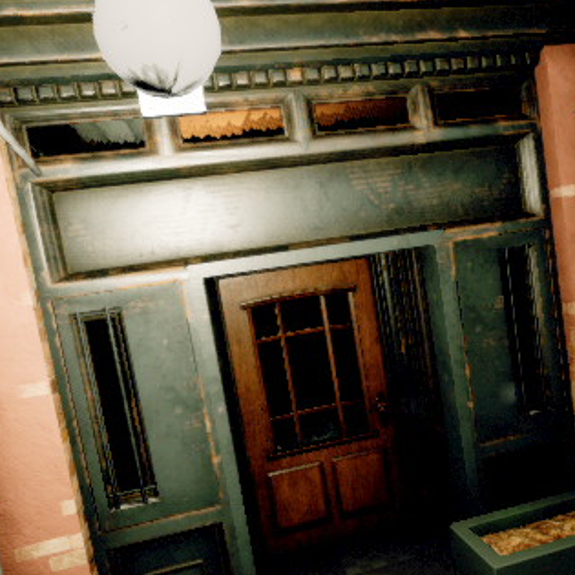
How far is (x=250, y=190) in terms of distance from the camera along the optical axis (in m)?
3.35

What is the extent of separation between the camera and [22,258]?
3014 mm

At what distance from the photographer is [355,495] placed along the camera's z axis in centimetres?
446

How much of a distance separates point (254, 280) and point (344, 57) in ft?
5.75

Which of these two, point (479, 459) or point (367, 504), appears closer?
point (479, 459)

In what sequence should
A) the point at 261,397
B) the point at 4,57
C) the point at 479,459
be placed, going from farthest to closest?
the point at 261,397
the point at 479,459
the point at 4,57

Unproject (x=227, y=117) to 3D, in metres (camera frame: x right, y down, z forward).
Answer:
(-0.30, -0.90, 3.33)

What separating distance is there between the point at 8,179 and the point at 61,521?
169 cm

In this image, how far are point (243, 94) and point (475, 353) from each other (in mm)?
1992

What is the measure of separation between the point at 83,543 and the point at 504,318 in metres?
2.67

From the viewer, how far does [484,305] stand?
3.48 metres

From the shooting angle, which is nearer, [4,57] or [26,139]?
[4,57]

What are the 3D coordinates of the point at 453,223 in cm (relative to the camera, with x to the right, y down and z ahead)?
(102, -37, 347)

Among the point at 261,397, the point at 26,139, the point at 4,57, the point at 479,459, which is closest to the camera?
the point at 4,57

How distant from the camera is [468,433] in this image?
3.37 metres

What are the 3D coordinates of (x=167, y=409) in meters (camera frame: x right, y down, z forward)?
(-0.63, 0.68, 3.24)

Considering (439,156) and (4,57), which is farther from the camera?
(439,156)

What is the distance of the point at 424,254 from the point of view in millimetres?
3562

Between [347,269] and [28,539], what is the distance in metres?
2.70

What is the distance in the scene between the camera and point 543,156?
3.50m

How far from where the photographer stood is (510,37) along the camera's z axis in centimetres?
334

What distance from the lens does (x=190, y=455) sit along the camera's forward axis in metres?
3.25

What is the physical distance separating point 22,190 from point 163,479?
5.40 ft
